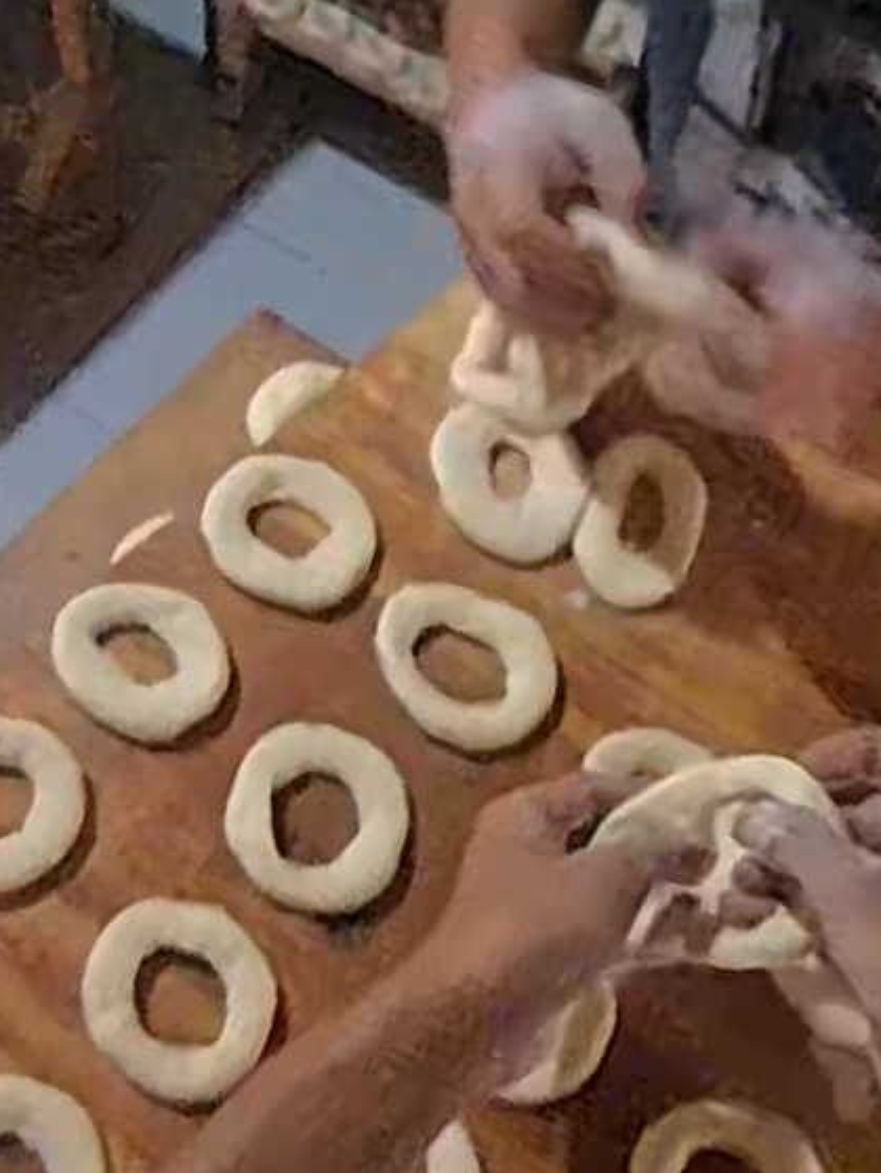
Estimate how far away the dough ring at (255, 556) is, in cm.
66.7
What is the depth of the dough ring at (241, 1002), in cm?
56.5
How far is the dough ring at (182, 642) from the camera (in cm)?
62.9
